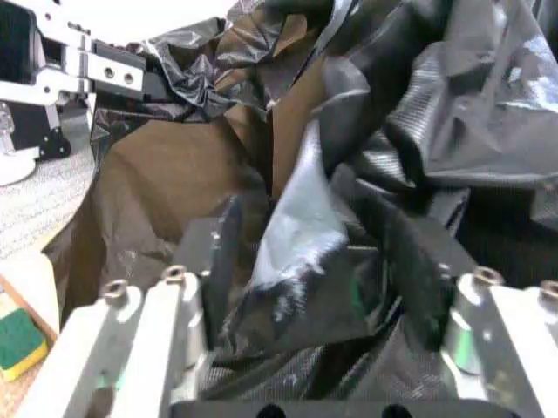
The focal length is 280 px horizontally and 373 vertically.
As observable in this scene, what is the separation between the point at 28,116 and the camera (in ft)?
3.12

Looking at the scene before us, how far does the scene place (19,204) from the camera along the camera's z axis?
830 millimetres

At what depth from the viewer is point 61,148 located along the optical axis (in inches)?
40.07

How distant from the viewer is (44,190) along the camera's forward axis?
0.89 metres

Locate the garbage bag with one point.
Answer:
(301, 217)

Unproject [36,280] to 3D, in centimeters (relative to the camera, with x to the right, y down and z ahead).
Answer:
(-49.9, 10.9, 58.1)

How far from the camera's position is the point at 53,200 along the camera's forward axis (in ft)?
2.83

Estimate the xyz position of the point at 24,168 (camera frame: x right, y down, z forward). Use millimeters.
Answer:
(-834, -105, 926)

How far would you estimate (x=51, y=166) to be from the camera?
3.190ft

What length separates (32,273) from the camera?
59.5 centimetres

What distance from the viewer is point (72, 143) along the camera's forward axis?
1094 mm
